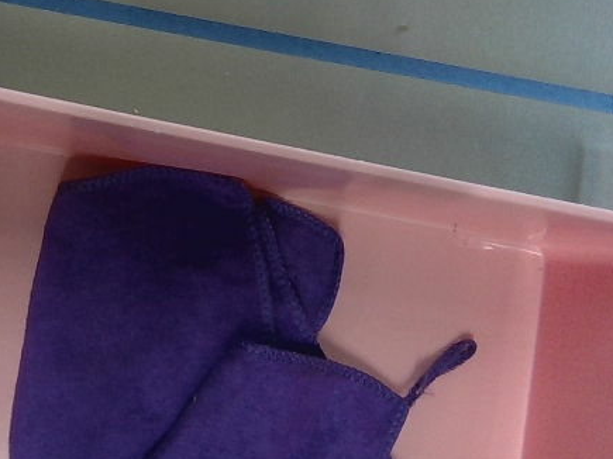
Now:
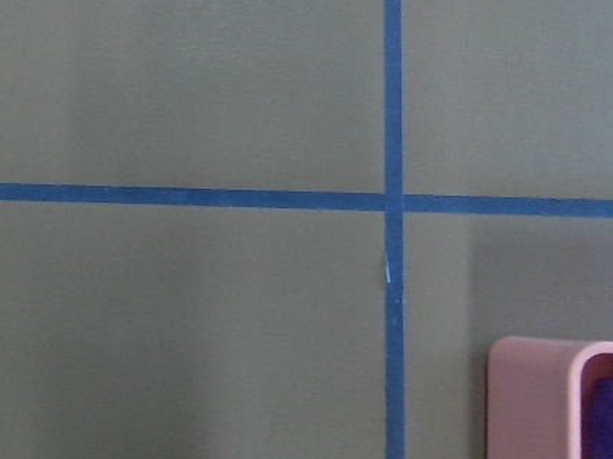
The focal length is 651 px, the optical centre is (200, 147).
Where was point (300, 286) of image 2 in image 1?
out of view
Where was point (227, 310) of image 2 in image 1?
out of view
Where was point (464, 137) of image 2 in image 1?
out of view
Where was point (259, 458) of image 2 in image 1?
out of view
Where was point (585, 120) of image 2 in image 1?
out of view
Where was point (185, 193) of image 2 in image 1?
out of view
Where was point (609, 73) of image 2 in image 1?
out of view
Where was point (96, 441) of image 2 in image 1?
out of view
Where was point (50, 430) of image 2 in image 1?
out of view
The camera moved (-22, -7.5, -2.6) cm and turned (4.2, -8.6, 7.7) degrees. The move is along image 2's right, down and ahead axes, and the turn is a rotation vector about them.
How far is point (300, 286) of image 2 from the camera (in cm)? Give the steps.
In image 1: out of view, so can't triangulate
Depth ≈ 36.1 cm
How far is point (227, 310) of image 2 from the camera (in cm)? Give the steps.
In image 1: out of view, so can't triangulate
Depth ≈ 36.1 cm
